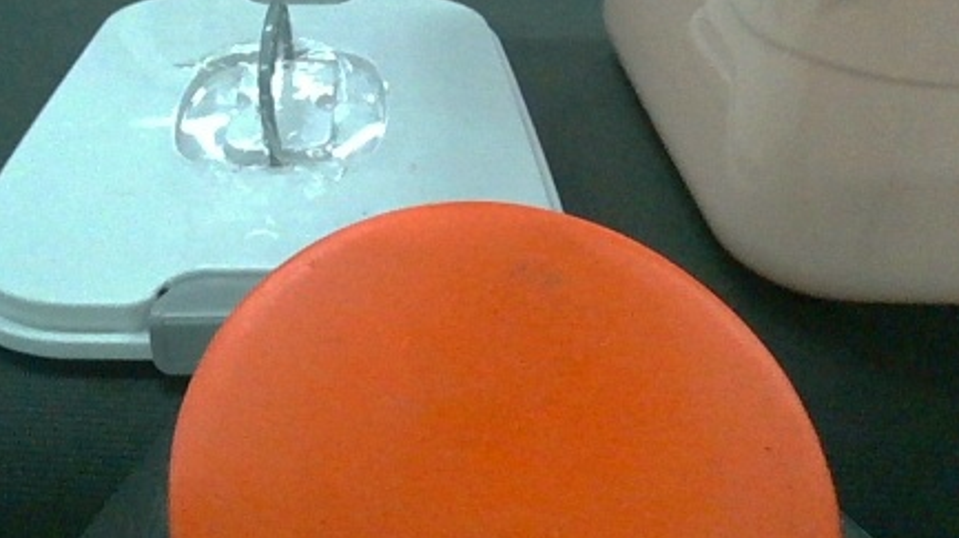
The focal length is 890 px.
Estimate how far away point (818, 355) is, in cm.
30.4
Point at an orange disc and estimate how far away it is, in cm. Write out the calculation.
Position in the image: (506, 472)
Opposite edges: (171, 462), (827, 462)
Span in the image = 827 - 171 = 656 px
Real span ~ 4.8 cm
Distance from the camera = focal length * real span / span in the image = 890 * 4.8 / 656 = 6.5 cm
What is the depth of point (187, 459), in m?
0.065
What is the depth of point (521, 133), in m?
0.421
